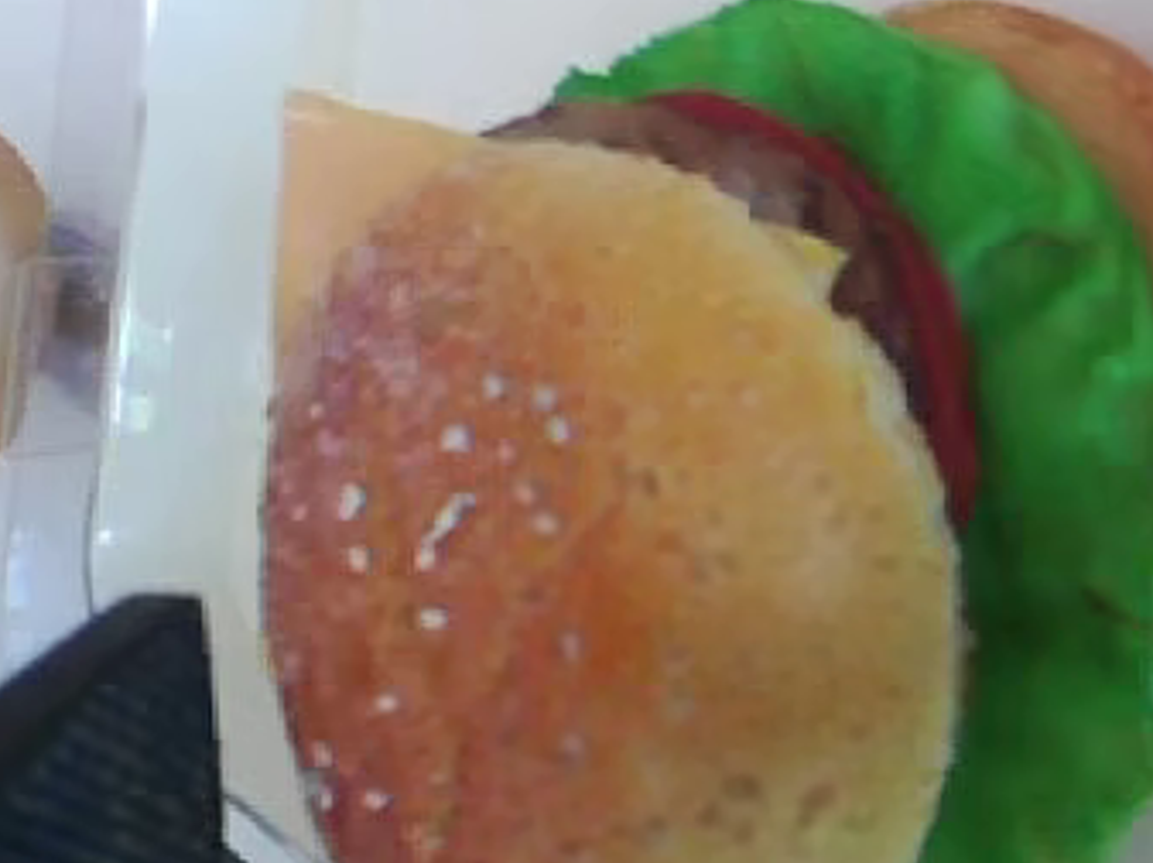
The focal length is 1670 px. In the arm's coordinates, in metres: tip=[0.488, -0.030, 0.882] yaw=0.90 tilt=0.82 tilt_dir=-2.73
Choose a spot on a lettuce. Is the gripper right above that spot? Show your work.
Lettuce: at (1079, 546)
Spot straight below the gripper: (928, 645)
Gap right in the picture: about -0.008 m, after correcting for the viewing angle (in raw pixels, the point is right of the landing spot)
Gap up in the picture: about 0.004 m
Picture right, in the arm's axes = (cos(yaw), sin(yaw)) = (cos(0.90), sin(0.90)) = (0.622, 0.783)
Picture up, in the arm's axes = (-sin(yaw), cos(yaw)) = (-0.783, 0.622)
Move = gap right * picture right + gap up * picture up = -0.008 * (0.622, 0.783) + 0.004 * (-0.783, 0.622) = (-0.008, -0.004) m
Goal = tip + move = (0.488, -0.030) + (-0.008, -0.004) = (0.480, -0.034) m
Distance to move = sqrt((-0.008)^2 + (-0.004)^2) = 0.009 m
Lined up (within 0.02 m)? 0.009 < 0.02, so yes
